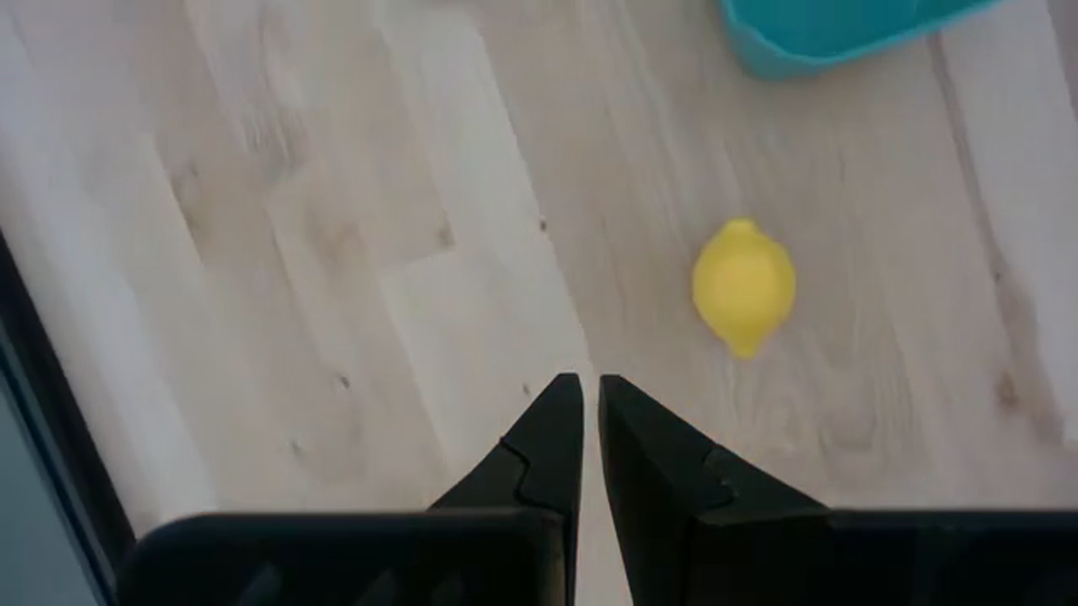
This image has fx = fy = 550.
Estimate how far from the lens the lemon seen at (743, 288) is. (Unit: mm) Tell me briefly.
The lemon seen at (743, 288) sits 223 mm from the camera.

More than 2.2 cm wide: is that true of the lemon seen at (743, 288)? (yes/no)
yes

